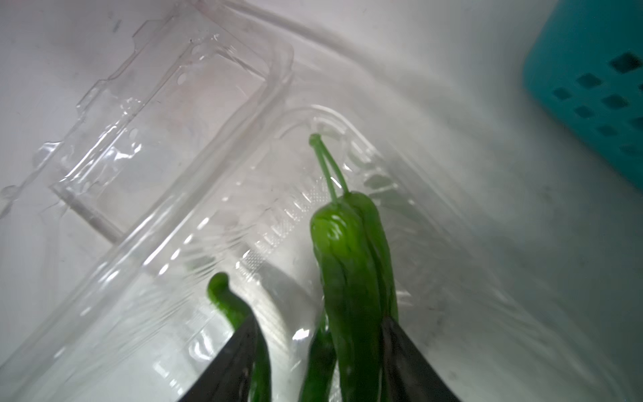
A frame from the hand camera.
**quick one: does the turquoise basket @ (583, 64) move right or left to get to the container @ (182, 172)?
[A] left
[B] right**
A

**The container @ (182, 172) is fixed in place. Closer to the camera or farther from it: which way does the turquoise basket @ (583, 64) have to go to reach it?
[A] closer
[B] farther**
B

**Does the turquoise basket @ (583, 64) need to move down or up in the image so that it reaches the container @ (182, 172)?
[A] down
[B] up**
A

